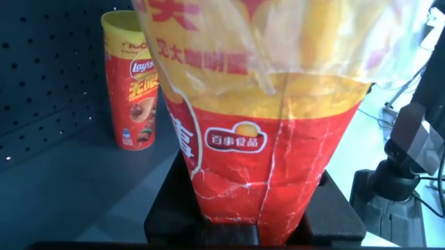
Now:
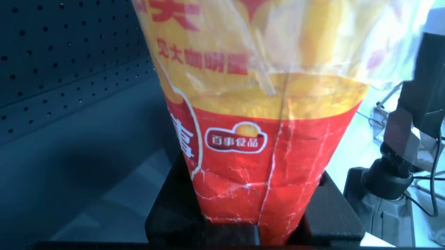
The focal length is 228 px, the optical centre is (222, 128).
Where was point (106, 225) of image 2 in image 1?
[116, 234]
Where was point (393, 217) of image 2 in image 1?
[402, 218]
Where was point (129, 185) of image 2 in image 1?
[137, 195]
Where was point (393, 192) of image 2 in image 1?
[400, 193]
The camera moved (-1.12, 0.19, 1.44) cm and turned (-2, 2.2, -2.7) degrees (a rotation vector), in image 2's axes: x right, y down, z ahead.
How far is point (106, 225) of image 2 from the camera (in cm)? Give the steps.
Match in image 1: (116, 234)
Lens distortion: small
Without the rotation = (116, 234) rotated by (2, -2.2, 2.7) degrees = (102, 221)
Disparity in x = 102 − 106 = -4 px, too small to triangulate
Estimated depth ≈ 25.3 cm
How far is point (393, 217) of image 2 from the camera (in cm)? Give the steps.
Match in image 1: (402, 218)
Lens distortion: small
Without the rotation = (402, 218) rotated by (2, -2.2, 2.7) degrees = (382, 214)
Disparity in x = 382 − 393 = -11 px
Pixels from centre = 382 − 222 = 160 px
Depth = (focal length × move right − pixels from centre × move ahead) ÷ disparity = (228 × (-1.12) − 160 × 1.44) ÷ (-11) = (-255.36 − 230.4) ÷ (-11) = -485.76 ÷ (-11) = 44.2 cm
